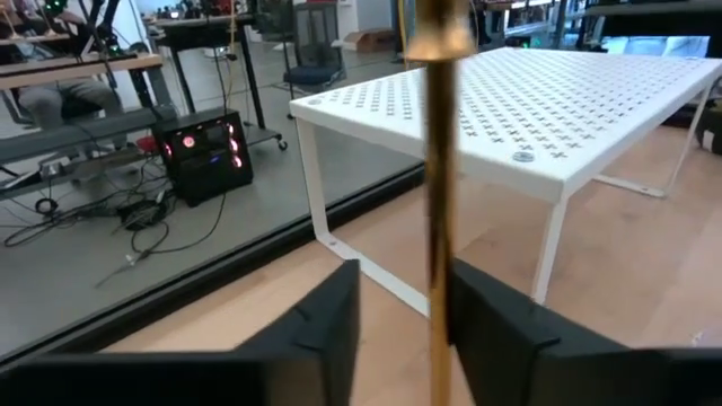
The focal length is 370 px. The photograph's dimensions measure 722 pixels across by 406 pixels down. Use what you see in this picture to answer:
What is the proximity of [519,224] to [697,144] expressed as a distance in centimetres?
34.6

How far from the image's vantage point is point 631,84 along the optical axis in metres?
0.27

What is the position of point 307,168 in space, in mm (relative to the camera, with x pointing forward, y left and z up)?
(322, 50, 34)

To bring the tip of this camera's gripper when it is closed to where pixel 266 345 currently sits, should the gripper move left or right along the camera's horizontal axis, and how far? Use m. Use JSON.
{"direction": "left", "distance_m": 0.026}

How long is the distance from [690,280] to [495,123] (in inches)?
8.56

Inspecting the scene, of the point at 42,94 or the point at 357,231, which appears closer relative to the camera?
the point at 357,231

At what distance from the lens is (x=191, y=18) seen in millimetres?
2359

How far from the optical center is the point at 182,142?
2121 millimetres

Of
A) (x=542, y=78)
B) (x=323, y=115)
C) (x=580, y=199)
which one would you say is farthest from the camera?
(x=580, y=199)

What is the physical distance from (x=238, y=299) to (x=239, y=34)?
271.1 centimetres

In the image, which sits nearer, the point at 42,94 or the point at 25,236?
the point at 25,236

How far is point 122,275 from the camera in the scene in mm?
1711

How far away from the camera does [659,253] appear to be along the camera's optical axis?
12.22 inches

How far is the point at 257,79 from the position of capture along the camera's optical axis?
3869mm

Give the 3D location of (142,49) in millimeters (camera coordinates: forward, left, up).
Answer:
(2298, 1407, 1003)

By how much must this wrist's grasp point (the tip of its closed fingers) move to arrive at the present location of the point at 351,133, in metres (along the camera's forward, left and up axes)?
(0.135, 0.019, 0.068)

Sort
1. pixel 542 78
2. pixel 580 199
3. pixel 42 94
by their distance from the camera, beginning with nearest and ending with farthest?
pixel 542 78, pixel 580 199, pixel 42 94

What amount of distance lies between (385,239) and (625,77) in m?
0.24

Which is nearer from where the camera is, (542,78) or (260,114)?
(542,78)

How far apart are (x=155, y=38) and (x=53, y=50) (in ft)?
1.82

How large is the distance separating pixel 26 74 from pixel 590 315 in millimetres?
2430

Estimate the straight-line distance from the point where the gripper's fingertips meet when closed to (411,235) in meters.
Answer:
0.25

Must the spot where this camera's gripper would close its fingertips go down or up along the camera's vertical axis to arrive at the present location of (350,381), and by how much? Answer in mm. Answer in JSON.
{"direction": "down", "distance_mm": 22}

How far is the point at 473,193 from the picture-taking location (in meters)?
0.42

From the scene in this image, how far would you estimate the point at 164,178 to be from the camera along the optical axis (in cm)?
245.9

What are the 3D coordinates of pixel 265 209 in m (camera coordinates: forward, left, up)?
(2.177, 0.586, -0.014)

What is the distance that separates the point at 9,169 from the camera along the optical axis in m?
2.25
